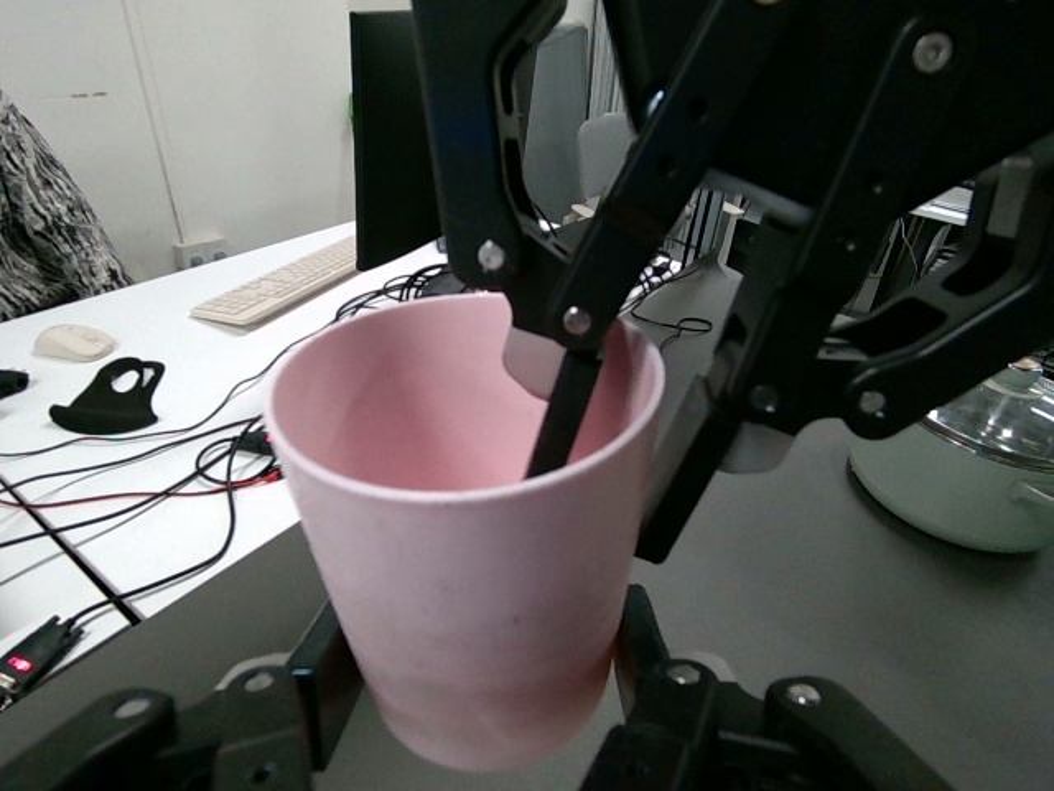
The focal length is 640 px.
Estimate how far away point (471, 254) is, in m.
0.116
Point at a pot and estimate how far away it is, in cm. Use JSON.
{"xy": [967, 473], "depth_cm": 65.7}
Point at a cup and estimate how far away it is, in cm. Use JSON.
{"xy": [473, 577], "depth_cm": 9.1}
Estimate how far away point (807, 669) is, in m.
0.578
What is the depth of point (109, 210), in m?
1.974
